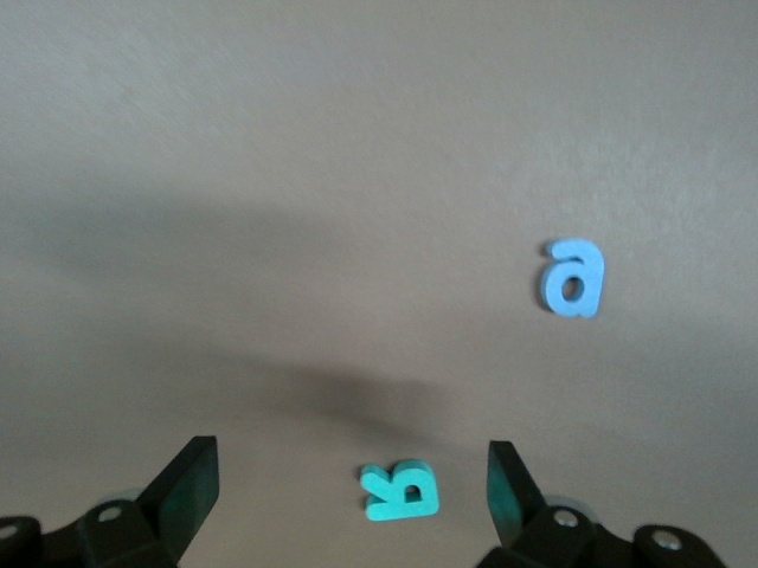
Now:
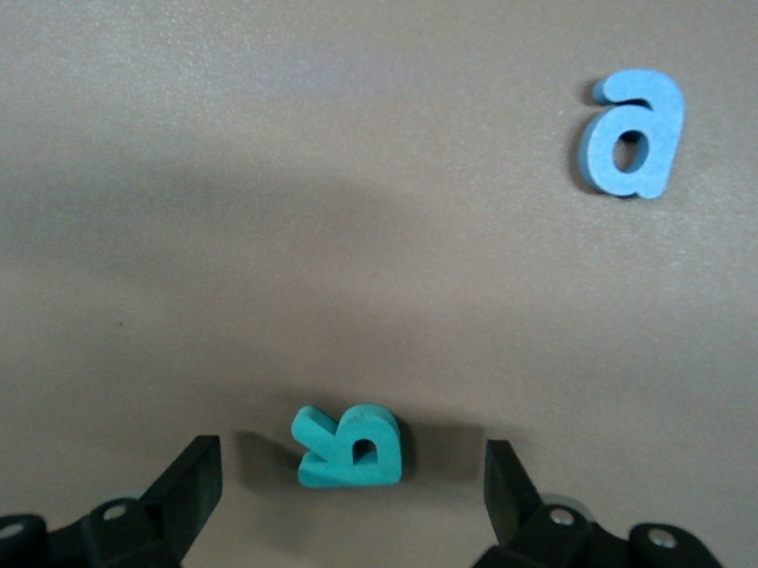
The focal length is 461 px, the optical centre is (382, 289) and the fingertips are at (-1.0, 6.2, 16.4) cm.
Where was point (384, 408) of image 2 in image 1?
[423, 462]
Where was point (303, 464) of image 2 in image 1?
[370, 505]
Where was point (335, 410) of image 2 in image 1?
[389, 465]
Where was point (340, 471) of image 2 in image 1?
[396, 508]
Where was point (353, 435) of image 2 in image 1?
[403, 482]
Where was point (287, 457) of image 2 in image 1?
[357, 501]
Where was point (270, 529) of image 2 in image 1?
[347, 553]
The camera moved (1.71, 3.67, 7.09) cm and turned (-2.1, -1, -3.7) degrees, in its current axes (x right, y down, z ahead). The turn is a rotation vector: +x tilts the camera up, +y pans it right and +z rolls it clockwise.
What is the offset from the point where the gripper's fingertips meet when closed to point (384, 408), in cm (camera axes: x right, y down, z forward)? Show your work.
Same point in image 1: (423, 462)
Lens distortion: small
Corrected for the turn = (423, 462) rotated by (2.1, 1, 3.7) degrees = (420, 446)
Disparity in y = 446 − 408 = 38 px
Pixels from centre = 446 − 289 = 157 px
Depth = (focal length × move down − pixels from centre × move ahead) / disparity = (461 × 3.67 − 157 × 7.09) / 38 = (1691.87 − 1113.13) / 38 = 578.74 / 38 = 15.2 cm
Right of the camera = (x − centre x) × depth / focal length = (384 − 382) × 15.2 / 461 = 0.1 cm
Down from the camera = (y − centre y) × depth / focal length = (408 − 289) × 15.2 / 461 = 3.9 cm
From the fingertips = (right, down, depth) − fingertips = (0.1, 3.9, 15.2) − (-1.0, 6.2, 16.4) = (1.1, -2.3, -1.2) cm
Between the fingers? no
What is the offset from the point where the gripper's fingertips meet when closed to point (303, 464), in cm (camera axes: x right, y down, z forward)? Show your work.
Same point in image 1: (370, 505)
Lens distortion: small
Corrected for the turn = (370, 505) rotated by (2.1, 1, 3.7) degrees = (365, 484)
Disparity in x = 365 − 303 = 62 px
Pixels from centre = 365 − 382 = -17 px
Depth = (focal length × move right − pixels from centre × move ahead) / disparity = (461 × 1.71 − (-17) × 7.09) / 62 = (788.31 − (-120.53)) / 62 = 908.84 / 62 = 14.7 cm
Right of the camera = (x − centre x) × depth / focal length = (303 − 382) × 14.7 / 461 = -2.5 cm
Down from the camera = (y − centre y) × depth / focal length = (464 − 289) × 14.7 / 461 = 5.6 cm
From the fingertips = (right, down, depth) − fingertips = (-2.5, 5.6, 14.7) − (-1.0, 6.2, 16.4) = (-1.5, -0.6, -1.7) cm
Between the fingers? yes
